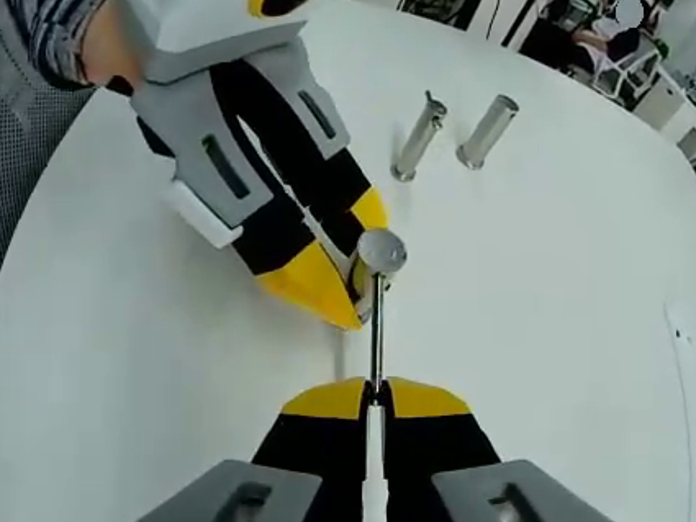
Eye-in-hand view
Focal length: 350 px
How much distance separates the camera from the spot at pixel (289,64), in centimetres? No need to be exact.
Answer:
13 cm
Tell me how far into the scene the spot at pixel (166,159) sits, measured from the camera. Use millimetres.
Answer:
198 mm
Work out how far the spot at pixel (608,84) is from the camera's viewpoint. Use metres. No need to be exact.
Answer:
1.64 m
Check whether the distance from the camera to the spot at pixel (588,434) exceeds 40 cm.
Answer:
No
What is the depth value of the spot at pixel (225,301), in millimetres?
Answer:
169 mm
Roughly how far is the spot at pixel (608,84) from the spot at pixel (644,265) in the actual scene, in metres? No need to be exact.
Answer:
2.32 m
